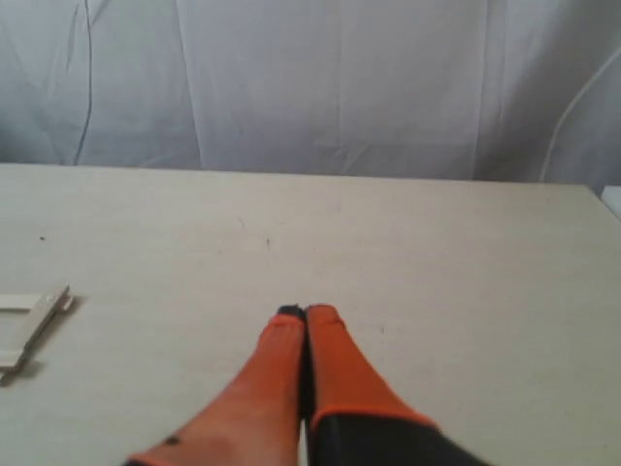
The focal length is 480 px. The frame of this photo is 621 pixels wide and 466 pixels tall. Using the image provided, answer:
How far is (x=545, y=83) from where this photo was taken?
75.3cm

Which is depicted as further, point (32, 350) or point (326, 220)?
point (326, 220)

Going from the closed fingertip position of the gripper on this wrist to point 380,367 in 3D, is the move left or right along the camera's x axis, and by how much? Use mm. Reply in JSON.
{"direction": "right", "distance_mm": 61}

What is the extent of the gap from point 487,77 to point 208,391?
24.57 inches

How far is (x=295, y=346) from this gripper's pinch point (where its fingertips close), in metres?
0.027

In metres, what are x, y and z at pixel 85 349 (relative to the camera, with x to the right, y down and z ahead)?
(-0.195, 0.119, 0.422)

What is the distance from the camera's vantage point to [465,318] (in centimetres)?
46.0

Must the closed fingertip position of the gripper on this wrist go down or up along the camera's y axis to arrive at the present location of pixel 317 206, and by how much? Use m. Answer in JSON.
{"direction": "up", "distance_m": 0.041}

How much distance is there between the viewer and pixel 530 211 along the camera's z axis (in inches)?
25.27

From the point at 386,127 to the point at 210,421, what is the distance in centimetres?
77.4

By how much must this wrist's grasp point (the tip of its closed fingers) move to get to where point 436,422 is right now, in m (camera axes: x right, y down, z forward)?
(0.096, 0.126, 0.242)

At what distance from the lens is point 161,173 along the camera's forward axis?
0.734m

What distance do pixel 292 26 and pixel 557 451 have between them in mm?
630

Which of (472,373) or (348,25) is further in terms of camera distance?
(348,25)

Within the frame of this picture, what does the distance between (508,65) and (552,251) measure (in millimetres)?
327

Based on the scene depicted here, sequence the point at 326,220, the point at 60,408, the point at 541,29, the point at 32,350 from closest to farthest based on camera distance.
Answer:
1. the point at 60,408
2. the point at 32,350
3. the point at 326,220
4. the point at 541,29

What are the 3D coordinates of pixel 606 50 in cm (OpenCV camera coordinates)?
(44.5, -24.2, 72.0)

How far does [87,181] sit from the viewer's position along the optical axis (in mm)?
710

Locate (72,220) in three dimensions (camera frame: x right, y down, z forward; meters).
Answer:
(-0.300, 0.010, 0.610)

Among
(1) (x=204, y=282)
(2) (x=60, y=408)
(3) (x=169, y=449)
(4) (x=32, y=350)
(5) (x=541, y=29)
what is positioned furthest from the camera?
(5) (x=541, y=29)

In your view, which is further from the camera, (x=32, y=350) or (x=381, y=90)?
(x=381, y=90)

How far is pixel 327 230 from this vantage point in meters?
0.595

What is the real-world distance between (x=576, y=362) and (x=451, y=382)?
116 millimetres

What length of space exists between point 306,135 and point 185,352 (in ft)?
1.619

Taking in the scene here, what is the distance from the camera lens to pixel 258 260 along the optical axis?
1.766ft

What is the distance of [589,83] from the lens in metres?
0.750

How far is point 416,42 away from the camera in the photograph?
0.729m
